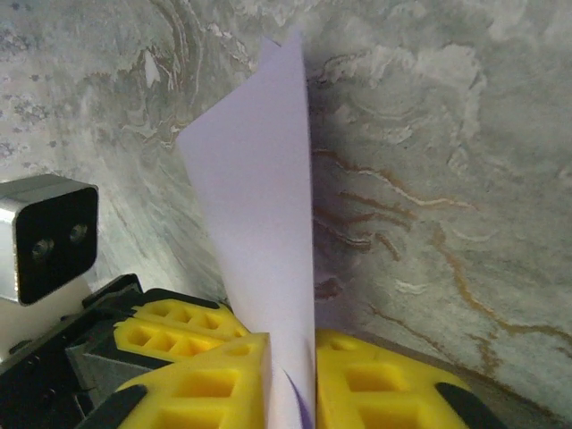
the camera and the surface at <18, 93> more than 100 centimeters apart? No.
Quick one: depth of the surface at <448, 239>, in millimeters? 73
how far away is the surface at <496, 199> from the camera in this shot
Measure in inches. 2.5
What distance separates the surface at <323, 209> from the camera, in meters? 0.102
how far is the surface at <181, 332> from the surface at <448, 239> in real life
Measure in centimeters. 11.8
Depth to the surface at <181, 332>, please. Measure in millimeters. 148
